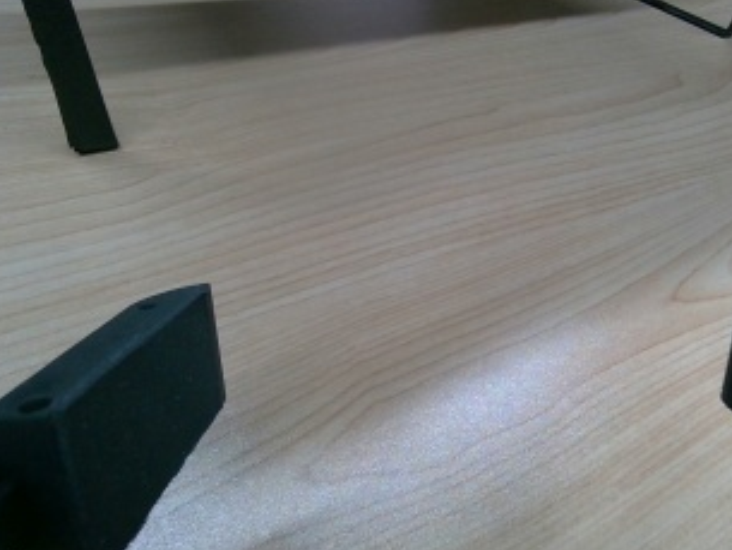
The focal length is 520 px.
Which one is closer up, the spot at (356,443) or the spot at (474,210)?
the spot at (356,443)
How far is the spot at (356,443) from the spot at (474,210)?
0.105 m
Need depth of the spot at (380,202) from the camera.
0.196 m
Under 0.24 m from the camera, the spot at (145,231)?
yes
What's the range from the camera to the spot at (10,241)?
0.172 m
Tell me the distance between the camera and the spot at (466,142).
0.232 m
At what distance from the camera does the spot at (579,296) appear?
0.166 m
